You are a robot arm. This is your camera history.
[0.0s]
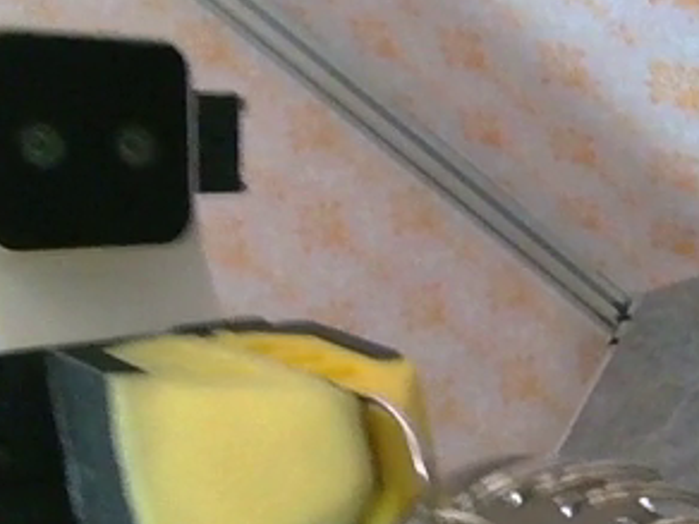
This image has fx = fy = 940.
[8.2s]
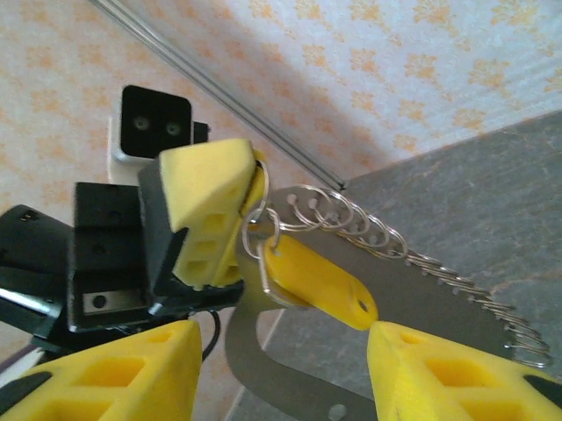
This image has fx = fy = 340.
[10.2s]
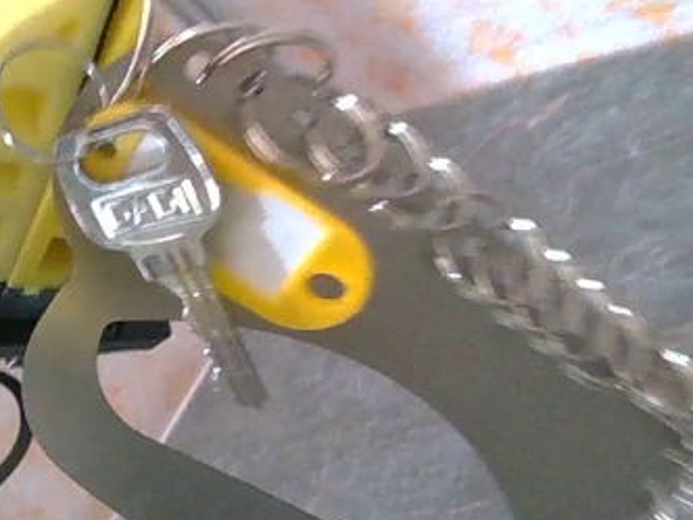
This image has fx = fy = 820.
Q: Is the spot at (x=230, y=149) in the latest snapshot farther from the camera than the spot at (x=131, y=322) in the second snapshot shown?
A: No
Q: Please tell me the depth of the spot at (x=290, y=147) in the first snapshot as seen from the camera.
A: 89.3 centimeters
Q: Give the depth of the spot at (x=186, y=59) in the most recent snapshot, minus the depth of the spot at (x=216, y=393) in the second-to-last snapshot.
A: -64.8 centimeters
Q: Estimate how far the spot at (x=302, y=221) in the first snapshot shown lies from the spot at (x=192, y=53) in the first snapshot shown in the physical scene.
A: 17.8 centimeters
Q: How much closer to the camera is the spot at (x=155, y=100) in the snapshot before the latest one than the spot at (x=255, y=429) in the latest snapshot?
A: 46.9 centimeters
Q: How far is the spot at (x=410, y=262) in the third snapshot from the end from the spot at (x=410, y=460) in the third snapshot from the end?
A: 78.3 centimeters
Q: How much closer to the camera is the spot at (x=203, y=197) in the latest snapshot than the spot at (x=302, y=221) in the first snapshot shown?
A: 76.1 centimeters
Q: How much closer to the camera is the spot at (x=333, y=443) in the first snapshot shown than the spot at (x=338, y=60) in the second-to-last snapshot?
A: 47.3 centimeters
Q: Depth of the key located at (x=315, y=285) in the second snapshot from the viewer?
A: 12.5 centimeters
